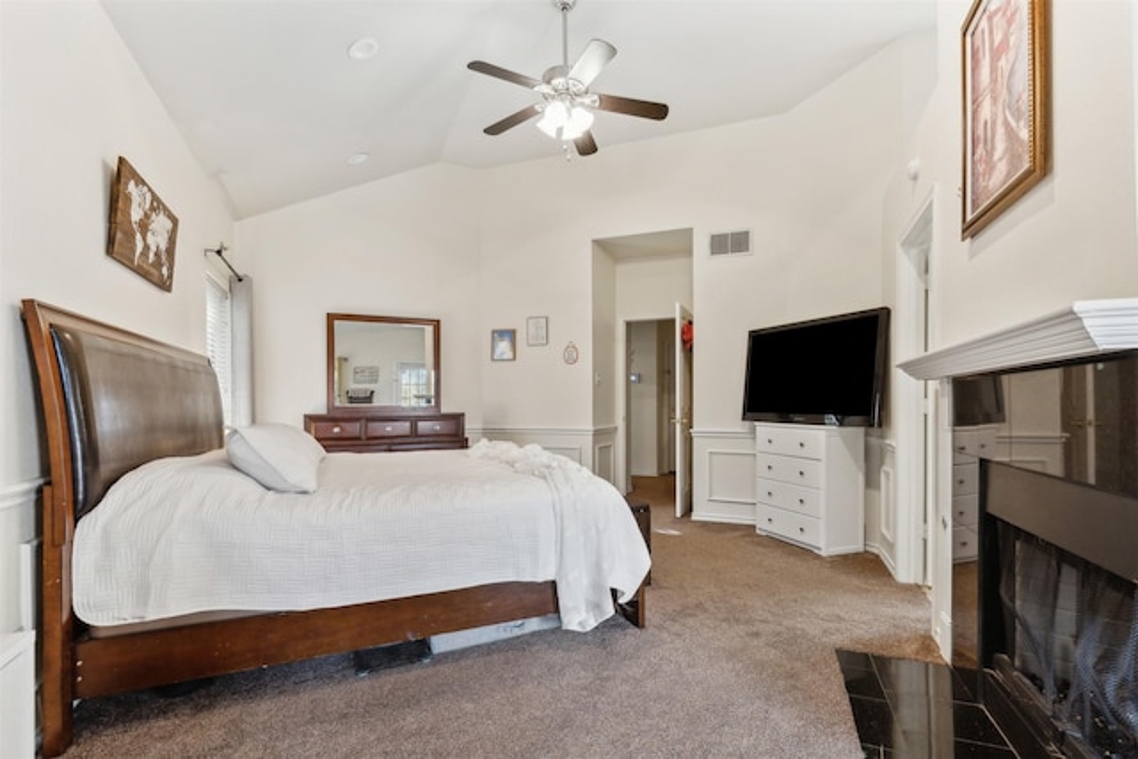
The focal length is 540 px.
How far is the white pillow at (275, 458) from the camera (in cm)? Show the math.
Edge pixels: (225, 439), (320, 464)
Actual size: about 37.6 cm
Size in the image = sqrt((320 - 225)^2 + (464 - 439)^2) = 98 px
Depth = focal length * actual size / size in the image = 540 * 37.6 / 98 = 207.2 cm
